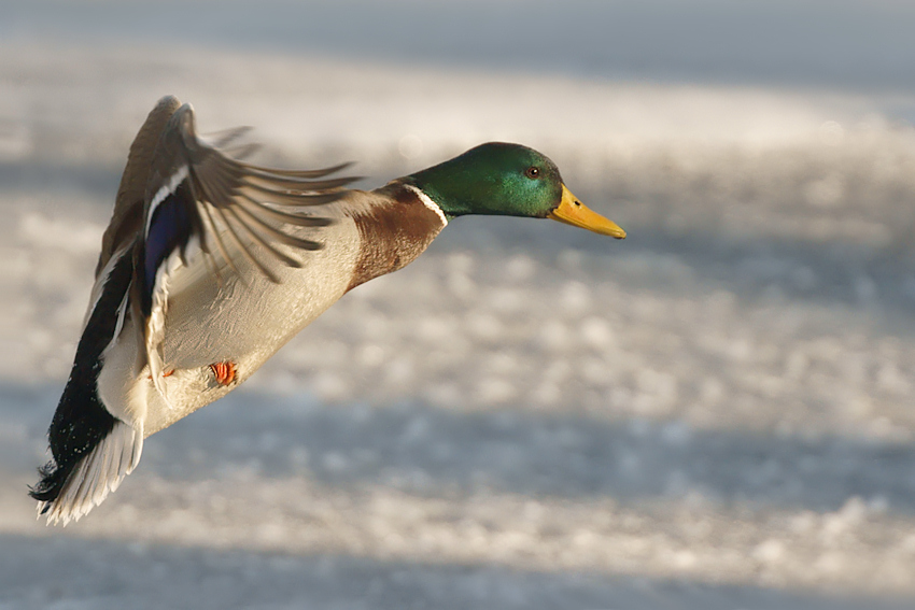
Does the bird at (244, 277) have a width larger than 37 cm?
No.
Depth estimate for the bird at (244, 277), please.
Roughly 114.8 cm.
